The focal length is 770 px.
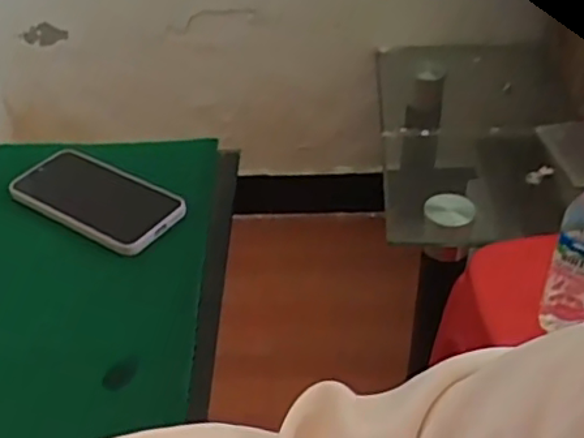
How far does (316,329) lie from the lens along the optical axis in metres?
1.545

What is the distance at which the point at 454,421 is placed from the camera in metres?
0.344

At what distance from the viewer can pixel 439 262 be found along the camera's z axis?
1.212 metres

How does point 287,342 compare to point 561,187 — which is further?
point 287,342

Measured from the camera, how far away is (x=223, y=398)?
1.528 metres

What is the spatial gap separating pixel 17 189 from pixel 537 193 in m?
0.822

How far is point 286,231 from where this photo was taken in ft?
5.593

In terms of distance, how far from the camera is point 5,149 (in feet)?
2.460

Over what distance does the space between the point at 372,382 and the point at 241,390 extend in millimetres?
263

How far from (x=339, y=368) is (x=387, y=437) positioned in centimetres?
120.2

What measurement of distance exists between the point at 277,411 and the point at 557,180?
2.332 feet

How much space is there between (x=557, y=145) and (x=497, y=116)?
118 millimetres

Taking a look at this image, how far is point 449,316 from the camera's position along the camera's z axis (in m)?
1.076

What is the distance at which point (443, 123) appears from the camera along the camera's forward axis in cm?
136.8

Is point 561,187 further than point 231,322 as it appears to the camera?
No

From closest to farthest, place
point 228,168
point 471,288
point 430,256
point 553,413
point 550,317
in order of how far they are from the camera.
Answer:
point 553,413 → point 228,168 → point 550,317 → point 471,288 → point 430,256

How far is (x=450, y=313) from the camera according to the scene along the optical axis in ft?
3.527

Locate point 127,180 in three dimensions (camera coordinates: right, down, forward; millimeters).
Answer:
(-151, -35, 700)

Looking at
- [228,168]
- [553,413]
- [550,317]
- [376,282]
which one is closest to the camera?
[553,413]

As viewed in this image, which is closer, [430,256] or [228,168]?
[228,168]

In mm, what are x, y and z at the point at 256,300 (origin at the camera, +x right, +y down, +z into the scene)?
(-72, 164, 1546)

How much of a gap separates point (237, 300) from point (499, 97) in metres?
0.640

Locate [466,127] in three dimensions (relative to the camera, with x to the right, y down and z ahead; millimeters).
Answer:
(318, -168, 1418)
